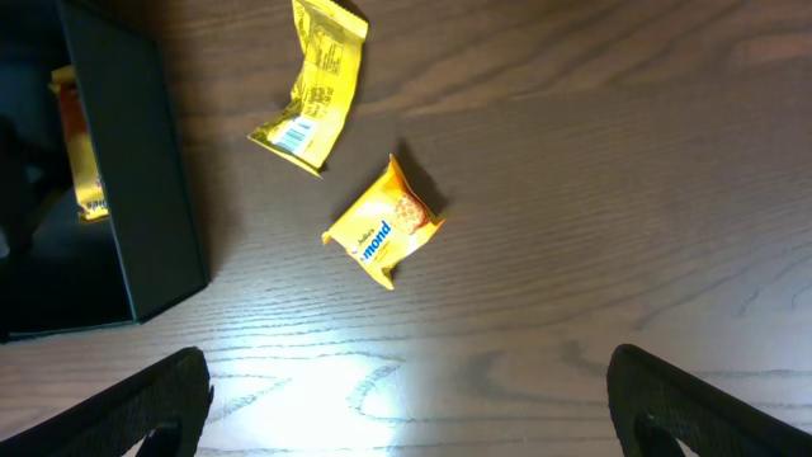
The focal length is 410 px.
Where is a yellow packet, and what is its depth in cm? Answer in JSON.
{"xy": [387, 224], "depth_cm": 27.4}
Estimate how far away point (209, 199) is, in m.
0.301
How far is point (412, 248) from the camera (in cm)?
28.0
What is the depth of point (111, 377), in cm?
32.1
